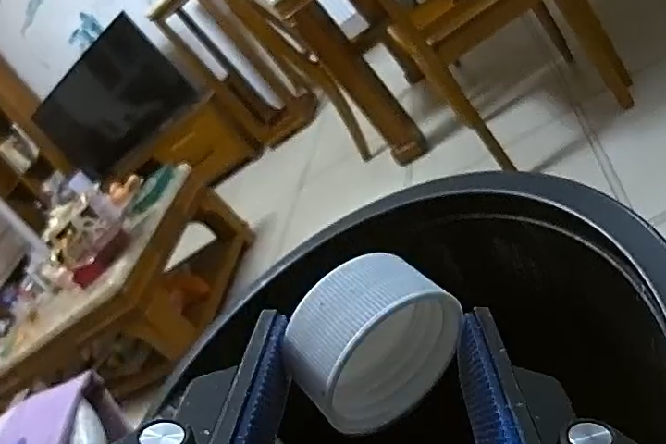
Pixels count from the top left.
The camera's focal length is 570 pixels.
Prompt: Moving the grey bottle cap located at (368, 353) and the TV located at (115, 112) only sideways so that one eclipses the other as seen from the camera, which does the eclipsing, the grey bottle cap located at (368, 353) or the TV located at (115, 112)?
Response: the grey bottle cap

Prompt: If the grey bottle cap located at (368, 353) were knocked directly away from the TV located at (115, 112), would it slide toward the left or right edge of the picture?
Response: right

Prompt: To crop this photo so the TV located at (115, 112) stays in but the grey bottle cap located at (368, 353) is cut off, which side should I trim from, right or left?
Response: right

